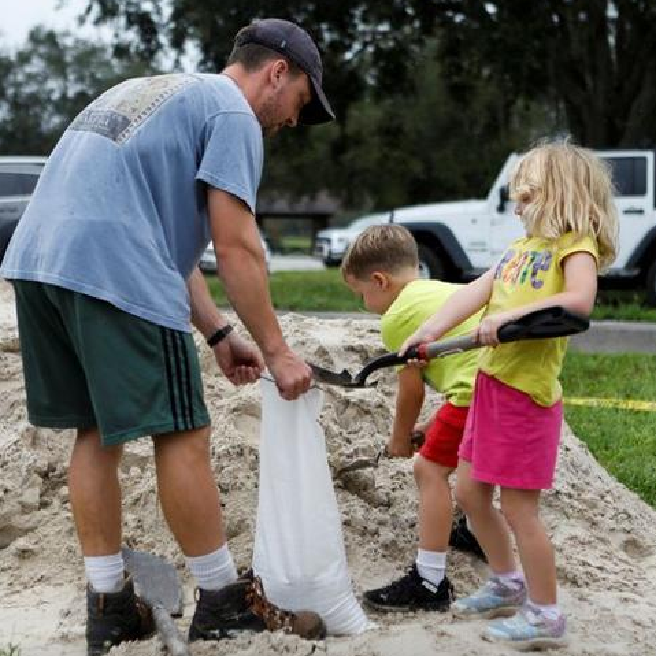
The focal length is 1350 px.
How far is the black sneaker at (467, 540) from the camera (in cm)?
469.5
